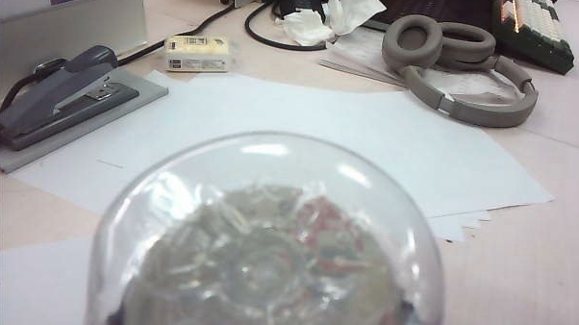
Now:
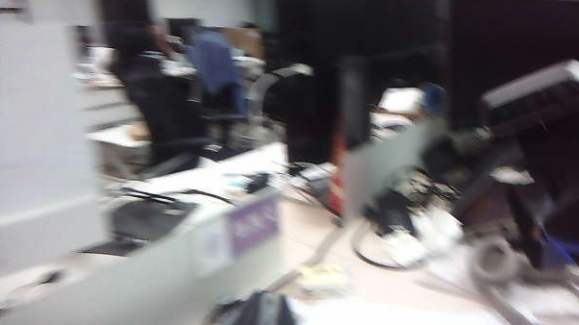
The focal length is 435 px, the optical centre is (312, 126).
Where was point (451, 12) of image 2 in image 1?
out of view
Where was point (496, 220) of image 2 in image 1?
[415, 9]
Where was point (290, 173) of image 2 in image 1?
out of view
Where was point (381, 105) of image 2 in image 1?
out of view
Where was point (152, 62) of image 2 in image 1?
out of view
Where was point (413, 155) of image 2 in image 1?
out of view
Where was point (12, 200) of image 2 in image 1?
out of view
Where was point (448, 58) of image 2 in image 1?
out of view
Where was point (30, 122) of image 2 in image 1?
out of view
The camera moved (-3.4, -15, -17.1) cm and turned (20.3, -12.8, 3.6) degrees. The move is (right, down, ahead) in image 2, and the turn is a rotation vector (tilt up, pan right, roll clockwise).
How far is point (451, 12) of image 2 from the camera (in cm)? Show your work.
In image 1: out of view, so can't triangulate
Depth by eye: about 112.7 cm
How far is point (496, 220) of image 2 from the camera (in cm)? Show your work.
In image 1: (415, 9)
Lens distortion: small
With the camera's turn undone = (415, 9) rotated by (-20.3, 12.8, -3.6) degrees = (517, 154)
Disparity in y = 154 - 220 = -66 px
Pixels from centre = 154 - 126 = 28 px
Depth = (focal length * move down - pixels from centre * move ahead) / disparity = (435 * (-15) - 28 * (-17.1)) / (-66) = (-6525 - (-478.8)) / (-66) = -6046.2 / (-66) = 91.6 cm
